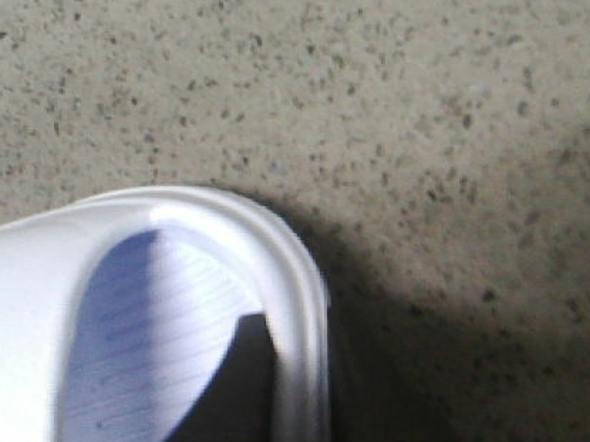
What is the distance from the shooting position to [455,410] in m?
0.125

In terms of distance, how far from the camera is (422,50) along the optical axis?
14.7 cm

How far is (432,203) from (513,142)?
19 mm

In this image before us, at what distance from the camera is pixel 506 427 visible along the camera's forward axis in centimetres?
12.0

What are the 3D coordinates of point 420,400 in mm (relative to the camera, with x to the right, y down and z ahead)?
(15, 22, 87)

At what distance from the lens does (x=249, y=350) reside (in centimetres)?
9.9

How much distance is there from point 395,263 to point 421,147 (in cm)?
2.4

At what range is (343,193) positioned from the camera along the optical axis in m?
0.146

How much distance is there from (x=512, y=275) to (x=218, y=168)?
7.3cm

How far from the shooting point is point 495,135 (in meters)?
0.134

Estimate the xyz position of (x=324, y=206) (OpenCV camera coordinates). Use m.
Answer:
(0.006, -0.003, 0.148)

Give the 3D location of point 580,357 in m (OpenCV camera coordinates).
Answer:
(0.047, 0.023, 0.118)

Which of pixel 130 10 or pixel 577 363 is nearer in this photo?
pixel 577 363

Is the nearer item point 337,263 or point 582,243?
point 582,243

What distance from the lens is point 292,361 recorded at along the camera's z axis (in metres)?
0.097

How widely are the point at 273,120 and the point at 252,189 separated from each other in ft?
0.056

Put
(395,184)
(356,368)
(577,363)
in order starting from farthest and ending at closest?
1. (395,184)
2. (577,363)
3. (356,368)

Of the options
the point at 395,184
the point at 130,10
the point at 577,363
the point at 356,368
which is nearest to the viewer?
the point at 356,368

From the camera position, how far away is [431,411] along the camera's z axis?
84 mm

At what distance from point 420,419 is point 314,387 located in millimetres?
19

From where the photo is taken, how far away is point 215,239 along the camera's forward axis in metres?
0.139

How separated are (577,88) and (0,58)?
17.2 cm

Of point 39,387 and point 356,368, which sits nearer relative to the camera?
point 356,368
